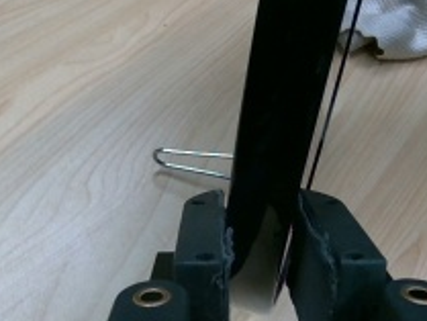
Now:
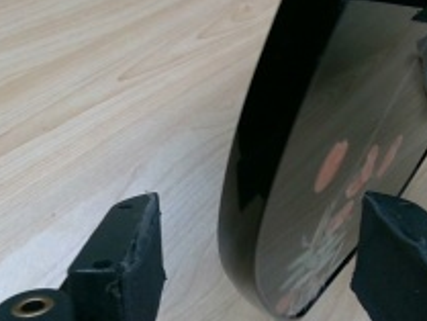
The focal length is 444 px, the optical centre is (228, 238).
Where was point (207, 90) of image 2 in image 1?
[83, 26]
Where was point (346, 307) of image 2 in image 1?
hidden
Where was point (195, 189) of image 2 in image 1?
[65, 121]
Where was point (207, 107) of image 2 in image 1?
[82, 42]
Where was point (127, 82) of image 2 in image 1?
out of view
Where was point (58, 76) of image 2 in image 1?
out of view
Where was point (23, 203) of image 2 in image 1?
out of view
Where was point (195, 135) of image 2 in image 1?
[67, 70]
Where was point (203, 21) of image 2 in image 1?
out of view
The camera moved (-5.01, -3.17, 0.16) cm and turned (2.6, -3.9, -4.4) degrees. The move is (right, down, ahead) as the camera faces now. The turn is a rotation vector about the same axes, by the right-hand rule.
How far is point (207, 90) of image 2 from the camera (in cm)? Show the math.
Match in image 1: (83, 26)
Lens distortion: small
With the camera's turn undone = (83, 26) rotated by (-2.6, 3.9, 4.4) degrees = (133, 45)
Disparity in x = 133 - 207 = -74 px
Pixels from centre = 133 - 228 = -95 px
Depth = (focal length × move right - pixels from centre × move ahead) / disparity = (444 × (-5.01) - (-95) × 0.16) / (-74) = (-2224.44 - (-15.2)) / (-74) = -2209.24 / (-74) = 29.9 cm
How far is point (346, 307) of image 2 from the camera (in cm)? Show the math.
Match in image 1: hidden, so can't triangulate
Depth ≈ 23.1 cm
